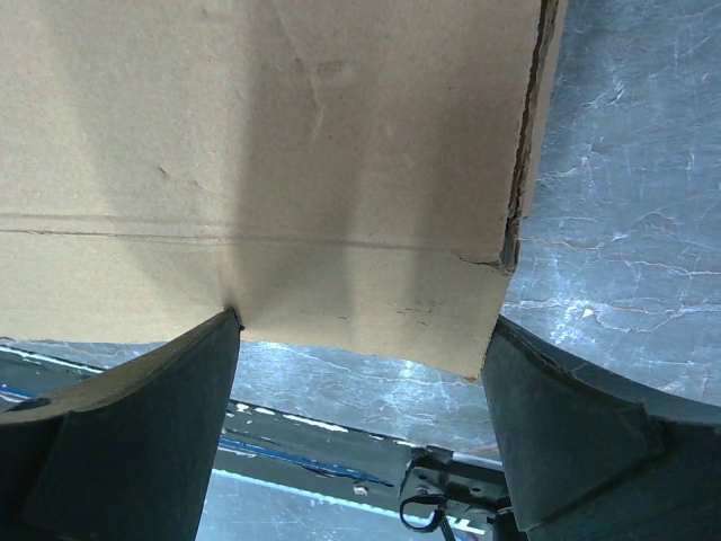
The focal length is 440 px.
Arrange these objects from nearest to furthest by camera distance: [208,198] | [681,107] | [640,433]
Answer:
[640,433] → [208,198] → [681,107]

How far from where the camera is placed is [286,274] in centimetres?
13.0

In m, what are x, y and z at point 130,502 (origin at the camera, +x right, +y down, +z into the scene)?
(-0.042, 0.042, 0.080)

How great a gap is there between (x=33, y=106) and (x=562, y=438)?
14.9cm

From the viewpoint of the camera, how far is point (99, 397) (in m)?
0.078

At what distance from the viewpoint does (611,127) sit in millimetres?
154

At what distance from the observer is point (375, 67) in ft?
0.315

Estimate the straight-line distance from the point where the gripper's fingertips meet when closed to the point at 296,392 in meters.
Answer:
0.168

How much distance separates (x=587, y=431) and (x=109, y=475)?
0.083m

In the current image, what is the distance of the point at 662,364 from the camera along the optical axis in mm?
222

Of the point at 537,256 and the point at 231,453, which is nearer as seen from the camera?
the point at 537,256

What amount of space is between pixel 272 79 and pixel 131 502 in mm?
91

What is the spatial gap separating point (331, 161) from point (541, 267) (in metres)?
0.128

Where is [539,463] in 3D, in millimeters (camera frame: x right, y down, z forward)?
(40, 43, 99)

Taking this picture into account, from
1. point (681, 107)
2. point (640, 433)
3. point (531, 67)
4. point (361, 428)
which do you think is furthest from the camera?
point (361, 428)

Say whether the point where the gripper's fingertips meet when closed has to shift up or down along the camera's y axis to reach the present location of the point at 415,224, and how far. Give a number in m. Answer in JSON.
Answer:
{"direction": "up", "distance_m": 0.029}

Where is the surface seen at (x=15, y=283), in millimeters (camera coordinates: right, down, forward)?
(-120, 4, 151)

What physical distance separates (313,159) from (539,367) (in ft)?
0.236

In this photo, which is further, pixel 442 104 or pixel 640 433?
pixel 442 104

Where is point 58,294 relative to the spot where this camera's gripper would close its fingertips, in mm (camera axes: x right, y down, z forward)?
(-103, -9, 2)

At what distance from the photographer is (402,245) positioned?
117 millimetres

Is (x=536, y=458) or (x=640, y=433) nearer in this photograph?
(x=640, y=433)

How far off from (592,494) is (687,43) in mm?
138

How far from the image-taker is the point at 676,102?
145 mm

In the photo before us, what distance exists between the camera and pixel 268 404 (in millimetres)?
314

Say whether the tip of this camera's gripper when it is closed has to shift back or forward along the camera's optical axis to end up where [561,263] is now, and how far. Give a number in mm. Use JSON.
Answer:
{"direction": "forward", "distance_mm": 45}

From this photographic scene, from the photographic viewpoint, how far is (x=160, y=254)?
13.4 centimetres
